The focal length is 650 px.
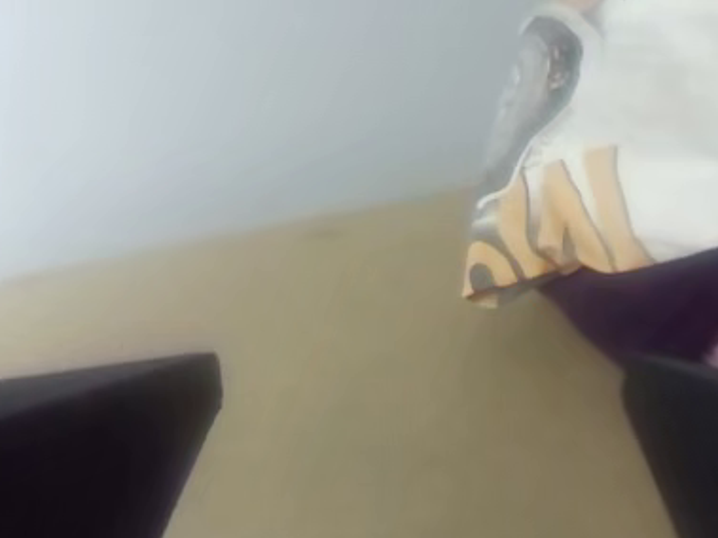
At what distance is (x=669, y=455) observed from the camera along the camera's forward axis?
3.60 inches

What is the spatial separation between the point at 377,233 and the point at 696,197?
30.5cm

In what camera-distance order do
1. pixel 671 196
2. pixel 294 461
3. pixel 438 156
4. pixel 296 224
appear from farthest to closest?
1. pixel 438 156
2. pixel 296 224
3. pixel 294 461
4. pixel 671 196

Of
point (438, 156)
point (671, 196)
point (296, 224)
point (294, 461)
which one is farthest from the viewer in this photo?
point (438, 156)

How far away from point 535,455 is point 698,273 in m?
0.107

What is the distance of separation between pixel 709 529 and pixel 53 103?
2.309ft

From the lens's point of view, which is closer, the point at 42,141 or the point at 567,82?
the point at 567,82

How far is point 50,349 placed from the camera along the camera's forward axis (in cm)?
45.0

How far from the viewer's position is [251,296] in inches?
18.17

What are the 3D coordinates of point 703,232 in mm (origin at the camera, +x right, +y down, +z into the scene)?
(137, -13, 234)

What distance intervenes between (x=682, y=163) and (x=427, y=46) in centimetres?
41.9

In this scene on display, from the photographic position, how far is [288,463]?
29.7 cm

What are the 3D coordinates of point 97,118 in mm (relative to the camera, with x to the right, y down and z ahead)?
(-281, -153, 640)

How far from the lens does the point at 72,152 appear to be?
0.656m

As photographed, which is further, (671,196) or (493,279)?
(493,279)

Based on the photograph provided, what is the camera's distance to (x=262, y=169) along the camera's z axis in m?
0.666

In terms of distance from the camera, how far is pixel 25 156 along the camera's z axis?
0.657m

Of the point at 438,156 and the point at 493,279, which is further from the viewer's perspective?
the point at 438,156

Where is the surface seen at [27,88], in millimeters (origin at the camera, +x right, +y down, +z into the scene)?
(-366, -186, 624)

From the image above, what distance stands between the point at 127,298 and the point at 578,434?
1.217 feet

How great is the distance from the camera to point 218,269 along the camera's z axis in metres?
0.517

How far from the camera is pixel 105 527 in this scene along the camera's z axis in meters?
0.074

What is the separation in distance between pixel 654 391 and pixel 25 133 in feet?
2.330
